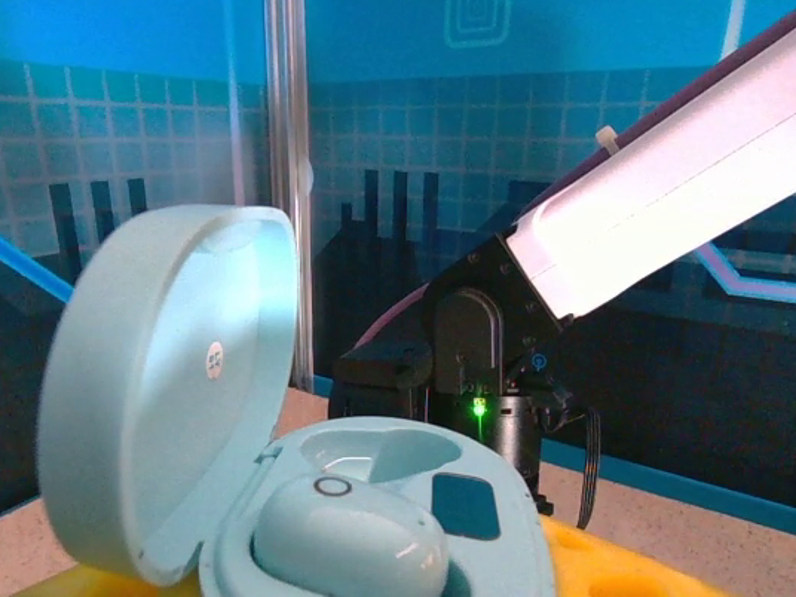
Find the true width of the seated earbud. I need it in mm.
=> 12 mm
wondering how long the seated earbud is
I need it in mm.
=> 19 mm
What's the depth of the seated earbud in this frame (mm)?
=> 54 mm
